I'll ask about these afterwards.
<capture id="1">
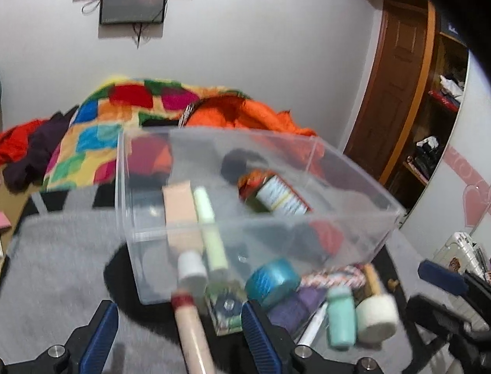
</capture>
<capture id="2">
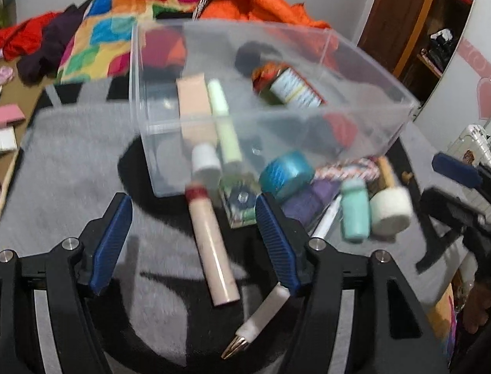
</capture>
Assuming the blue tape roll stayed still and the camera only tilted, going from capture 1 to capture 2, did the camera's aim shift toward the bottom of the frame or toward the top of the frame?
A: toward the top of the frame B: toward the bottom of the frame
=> B
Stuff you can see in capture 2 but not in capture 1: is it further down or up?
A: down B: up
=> A
